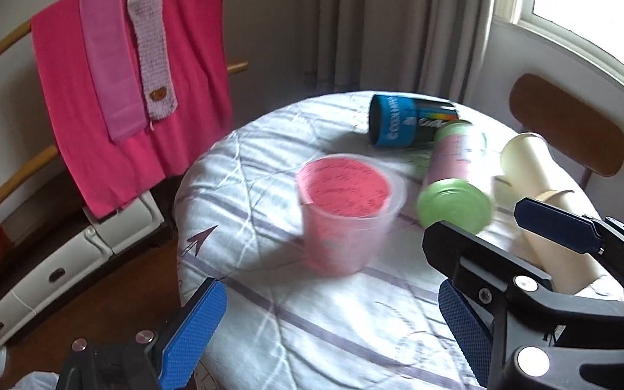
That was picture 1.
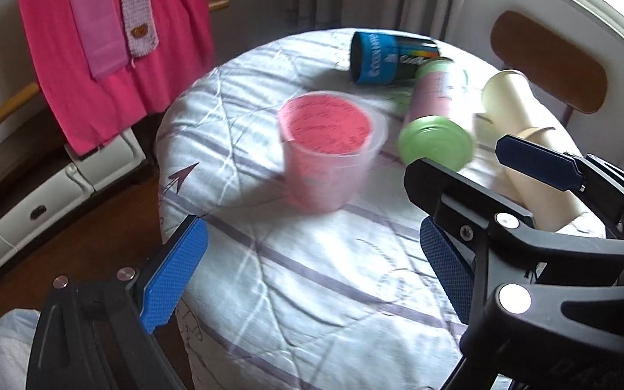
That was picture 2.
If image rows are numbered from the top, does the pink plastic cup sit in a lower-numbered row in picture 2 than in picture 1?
Yes
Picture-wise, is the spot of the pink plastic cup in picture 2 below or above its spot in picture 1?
Above
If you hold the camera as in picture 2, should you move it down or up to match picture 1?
Up
